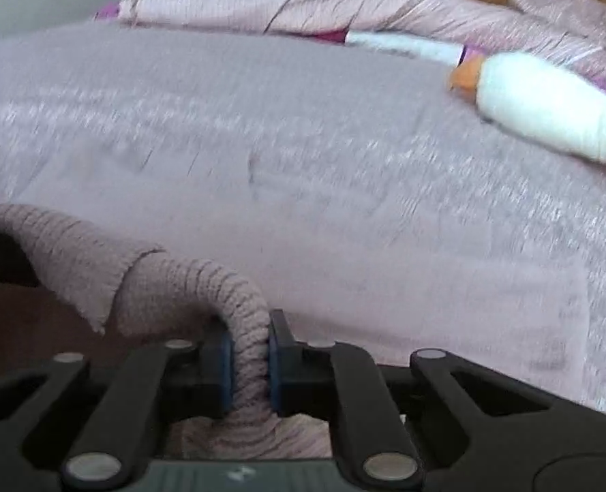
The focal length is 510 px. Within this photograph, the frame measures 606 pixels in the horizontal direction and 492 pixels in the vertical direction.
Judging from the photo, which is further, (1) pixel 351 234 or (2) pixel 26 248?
(1) pixel 351 234

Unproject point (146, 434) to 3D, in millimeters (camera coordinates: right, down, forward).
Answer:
(-22, 28, 67)

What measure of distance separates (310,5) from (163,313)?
1177 millimetres

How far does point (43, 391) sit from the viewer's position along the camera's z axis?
0.07 metres

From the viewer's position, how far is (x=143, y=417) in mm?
69

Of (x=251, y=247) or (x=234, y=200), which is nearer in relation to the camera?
(x=251, y=247)

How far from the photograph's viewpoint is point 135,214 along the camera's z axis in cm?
40.6

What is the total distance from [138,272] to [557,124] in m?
0.65

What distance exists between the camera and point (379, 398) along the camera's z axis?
0.08 m

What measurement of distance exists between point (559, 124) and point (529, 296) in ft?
1.21

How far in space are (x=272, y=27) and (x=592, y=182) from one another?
859 millimetres

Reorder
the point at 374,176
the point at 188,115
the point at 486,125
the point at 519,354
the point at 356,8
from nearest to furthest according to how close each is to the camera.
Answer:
the point at 519,354, the point at 374,176, the point at 188,115, the point at 486,125, the point at 356,8

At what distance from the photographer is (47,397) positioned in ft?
0.23

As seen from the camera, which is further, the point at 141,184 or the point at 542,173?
the point at 542,173

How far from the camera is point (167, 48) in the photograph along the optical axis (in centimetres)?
93.1

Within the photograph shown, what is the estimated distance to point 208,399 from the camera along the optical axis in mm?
94

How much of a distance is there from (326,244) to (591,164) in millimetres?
472

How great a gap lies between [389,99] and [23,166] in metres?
0.55

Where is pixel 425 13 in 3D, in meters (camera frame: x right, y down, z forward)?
(0.304, -0.544, 1.097)

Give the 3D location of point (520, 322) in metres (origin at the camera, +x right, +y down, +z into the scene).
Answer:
(0.155, 0.056, 0.334)

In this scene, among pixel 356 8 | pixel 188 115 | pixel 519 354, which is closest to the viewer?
pixel 519 354

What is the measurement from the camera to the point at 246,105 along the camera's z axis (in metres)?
0.68

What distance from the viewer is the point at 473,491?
0.05 m
